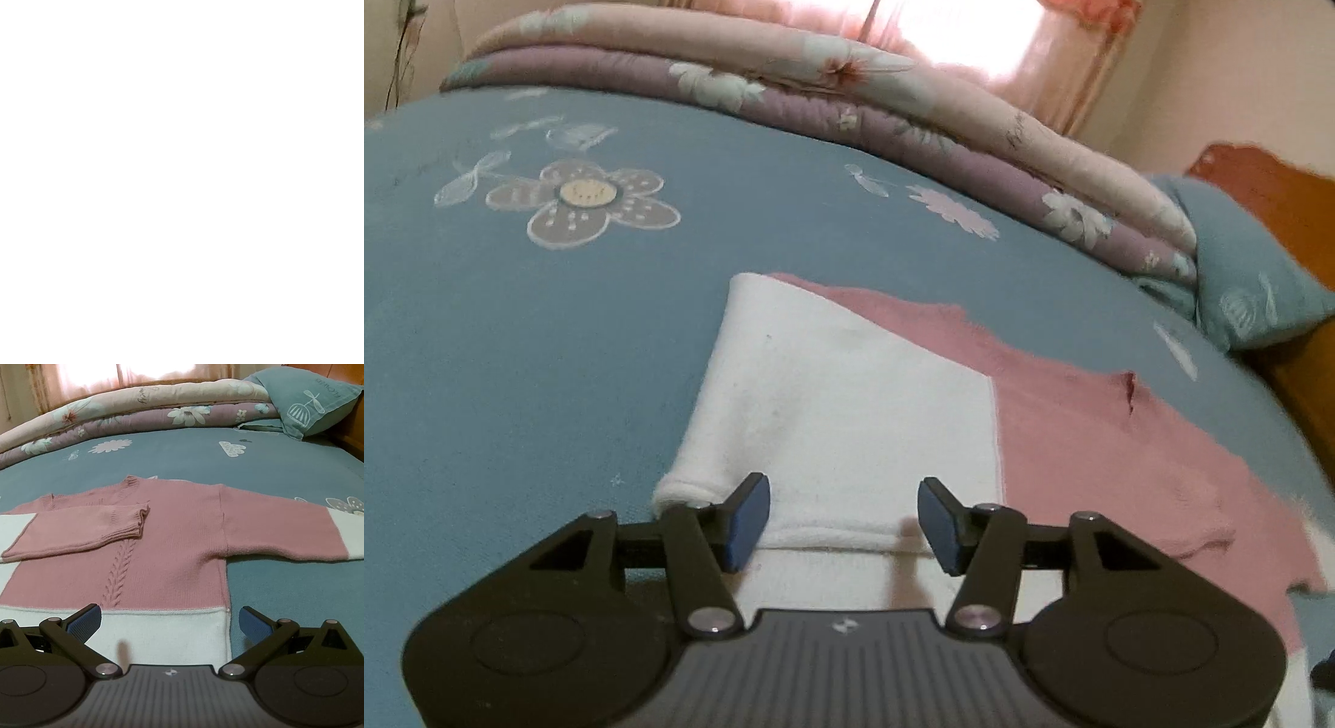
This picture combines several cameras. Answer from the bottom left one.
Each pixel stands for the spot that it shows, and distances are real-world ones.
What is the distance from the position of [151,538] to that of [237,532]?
104 millimetres

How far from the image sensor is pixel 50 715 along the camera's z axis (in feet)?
0.099

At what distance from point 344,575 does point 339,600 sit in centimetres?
4.1

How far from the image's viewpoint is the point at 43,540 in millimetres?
279

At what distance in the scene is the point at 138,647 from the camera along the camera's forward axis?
16.1cm

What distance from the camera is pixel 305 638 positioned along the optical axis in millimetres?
77

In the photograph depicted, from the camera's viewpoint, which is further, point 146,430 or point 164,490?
point 146,430

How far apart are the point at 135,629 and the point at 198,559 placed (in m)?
0.095

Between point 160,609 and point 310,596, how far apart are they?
0.151 meters

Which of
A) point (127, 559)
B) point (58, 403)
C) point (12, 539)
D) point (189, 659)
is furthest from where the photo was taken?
point (58, 403)

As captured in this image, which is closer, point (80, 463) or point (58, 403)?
point (80, 463)

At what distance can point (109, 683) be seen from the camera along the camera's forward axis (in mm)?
48

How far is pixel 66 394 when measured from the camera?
1.662 metres

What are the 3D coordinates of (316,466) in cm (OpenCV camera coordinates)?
(34.7, -20.8, 44.8)

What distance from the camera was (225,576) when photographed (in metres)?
0.207

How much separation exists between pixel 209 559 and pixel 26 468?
32.62 inches

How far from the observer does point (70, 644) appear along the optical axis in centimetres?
6.5

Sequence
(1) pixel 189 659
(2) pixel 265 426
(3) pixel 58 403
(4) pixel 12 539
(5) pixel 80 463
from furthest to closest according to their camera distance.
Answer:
(3) pixel 58 403 > (2) pixel 265 426 > (5) pixel 80 463 > (4) pixel 12 539 > (1) pixel 189 659

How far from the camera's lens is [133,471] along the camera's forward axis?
439 mm

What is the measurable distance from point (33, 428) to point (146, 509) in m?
0.912

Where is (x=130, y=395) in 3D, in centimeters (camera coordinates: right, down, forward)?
(-19.6, -60.6, 68.9)

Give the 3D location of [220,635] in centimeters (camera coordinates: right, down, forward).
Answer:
(3.2, 7.4, 16.4)

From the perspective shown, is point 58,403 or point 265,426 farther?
point 58,403
